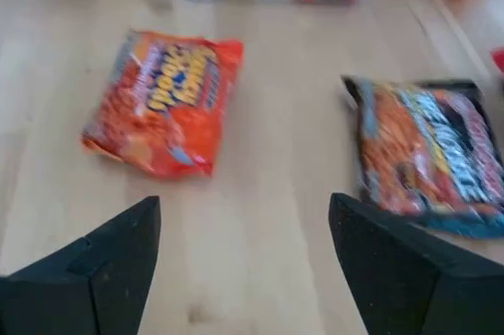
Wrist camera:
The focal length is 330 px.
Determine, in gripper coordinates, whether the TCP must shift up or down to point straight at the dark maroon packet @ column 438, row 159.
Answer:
Down
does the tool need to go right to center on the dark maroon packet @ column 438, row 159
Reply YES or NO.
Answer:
YES
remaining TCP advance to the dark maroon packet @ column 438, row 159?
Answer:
Approximately 0.132 m
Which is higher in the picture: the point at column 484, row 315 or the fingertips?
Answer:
The fingertips
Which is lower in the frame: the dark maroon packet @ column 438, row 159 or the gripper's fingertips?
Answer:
The gripper's fingertips
